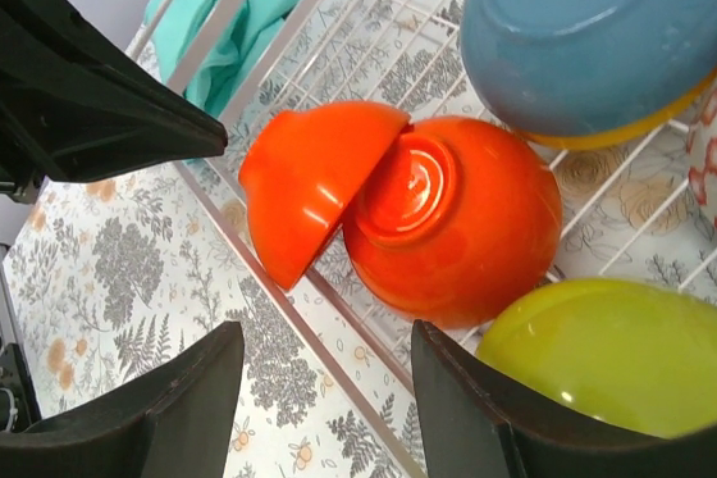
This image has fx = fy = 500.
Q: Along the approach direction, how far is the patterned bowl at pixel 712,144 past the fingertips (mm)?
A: Looks like 72 mm.
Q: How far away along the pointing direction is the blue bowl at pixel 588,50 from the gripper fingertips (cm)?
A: 10.1 cm from the fingertips.
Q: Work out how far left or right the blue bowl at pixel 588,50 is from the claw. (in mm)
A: 97 mm right, more or less.
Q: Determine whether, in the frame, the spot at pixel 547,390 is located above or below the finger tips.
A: The spot at pixel 547,390 appears below the finger tips in the frame.
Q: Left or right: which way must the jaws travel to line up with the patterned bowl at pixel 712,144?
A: I'd say right.
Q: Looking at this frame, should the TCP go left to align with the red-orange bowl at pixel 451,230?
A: no
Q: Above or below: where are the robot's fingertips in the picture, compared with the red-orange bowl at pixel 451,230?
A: The robot's fingertips appear below the red-orange bowl at pixel 451,230 in the picture.
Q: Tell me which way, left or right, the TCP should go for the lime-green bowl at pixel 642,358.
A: Right, no doubt.
